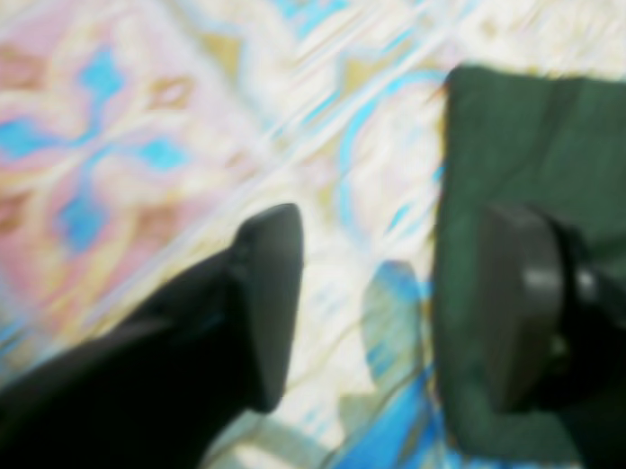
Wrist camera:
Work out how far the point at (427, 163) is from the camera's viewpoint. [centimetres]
I'd say 18.9cm.

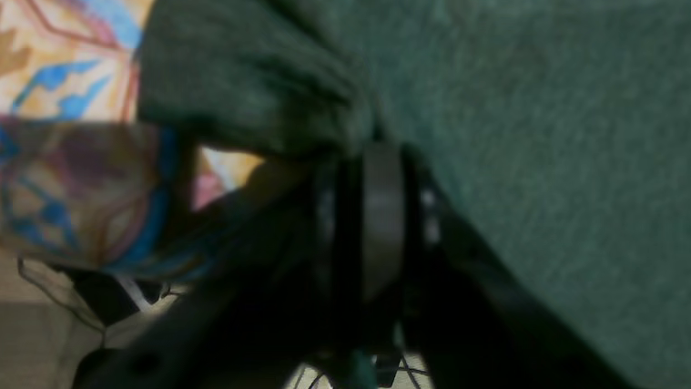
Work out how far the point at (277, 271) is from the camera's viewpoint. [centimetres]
I'd say 8.3cm.

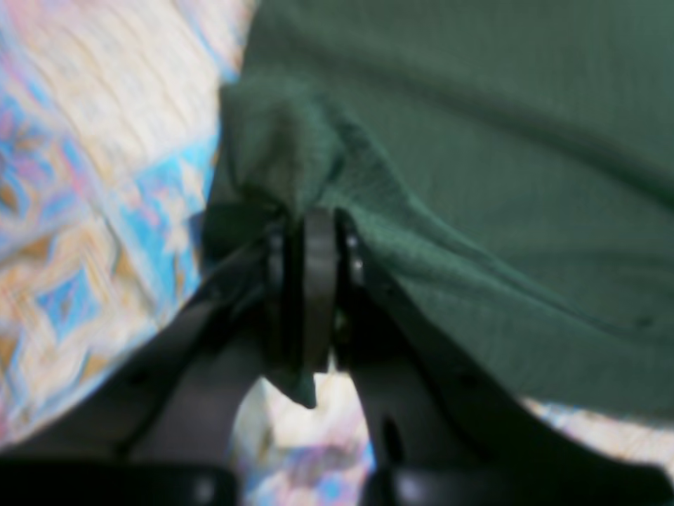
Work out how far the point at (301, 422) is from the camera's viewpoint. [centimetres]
I'd say 21.4cm.

